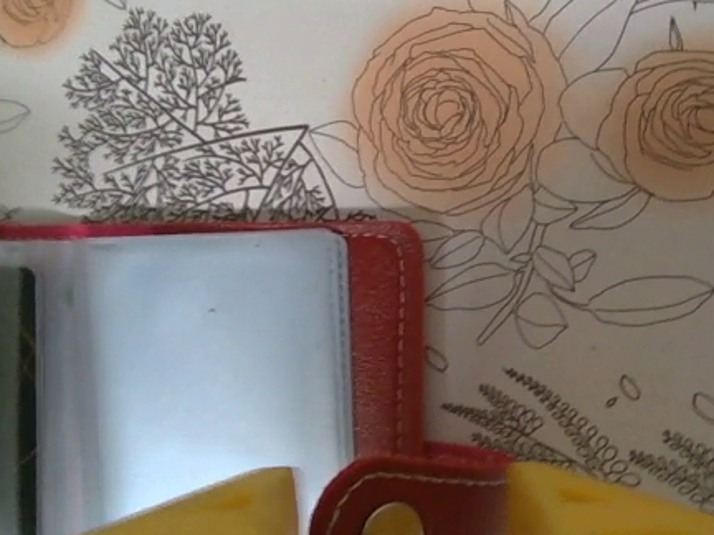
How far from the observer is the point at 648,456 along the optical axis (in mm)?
109

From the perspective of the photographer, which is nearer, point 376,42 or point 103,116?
point 376,42

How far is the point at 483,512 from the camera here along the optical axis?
9.9 centimetres

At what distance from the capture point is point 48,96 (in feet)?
0.50

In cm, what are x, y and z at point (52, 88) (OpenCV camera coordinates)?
(-7.0, -4.2, 15.2)

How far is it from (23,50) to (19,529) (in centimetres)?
10.8

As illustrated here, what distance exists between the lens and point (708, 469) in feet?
0.34

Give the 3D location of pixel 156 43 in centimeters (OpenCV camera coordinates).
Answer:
(-4.4, -4.9, 14.2)

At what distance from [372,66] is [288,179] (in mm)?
28

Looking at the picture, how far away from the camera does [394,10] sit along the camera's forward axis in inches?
4.83

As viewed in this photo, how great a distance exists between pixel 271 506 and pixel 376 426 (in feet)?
0.14

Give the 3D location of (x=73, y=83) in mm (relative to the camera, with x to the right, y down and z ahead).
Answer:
(-64, -42, 149)

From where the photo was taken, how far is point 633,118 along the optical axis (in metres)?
0.11

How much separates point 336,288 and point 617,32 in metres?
0.07

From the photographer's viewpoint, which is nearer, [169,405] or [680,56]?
[680,56]

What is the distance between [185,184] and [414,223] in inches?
2.01

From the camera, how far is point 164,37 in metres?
0.14

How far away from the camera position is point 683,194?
0.347 ft

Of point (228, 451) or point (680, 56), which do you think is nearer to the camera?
point (680, 56)

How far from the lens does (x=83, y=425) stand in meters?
0.14

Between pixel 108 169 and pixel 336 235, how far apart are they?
0.06 meters
